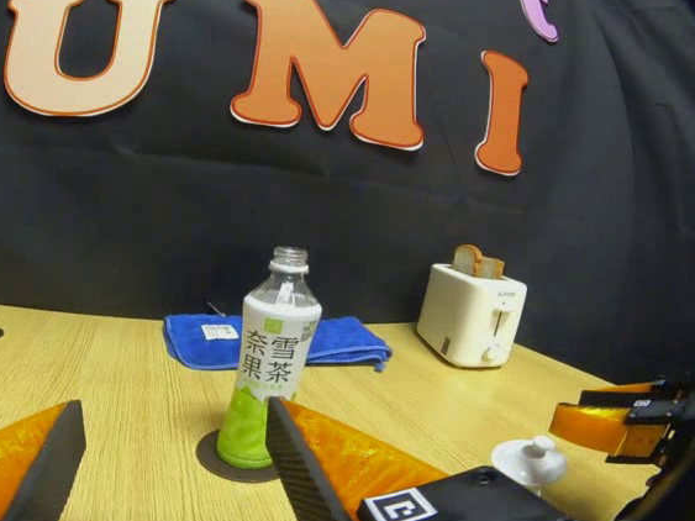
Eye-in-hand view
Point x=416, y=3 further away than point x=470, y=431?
Yes
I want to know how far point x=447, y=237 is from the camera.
~89.9 cm
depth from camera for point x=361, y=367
~65.5 cm
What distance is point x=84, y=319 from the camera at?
~56.4 cm
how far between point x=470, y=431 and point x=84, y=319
~66.2 cm
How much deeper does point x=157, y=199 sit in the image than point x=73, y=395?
~22.7 cm
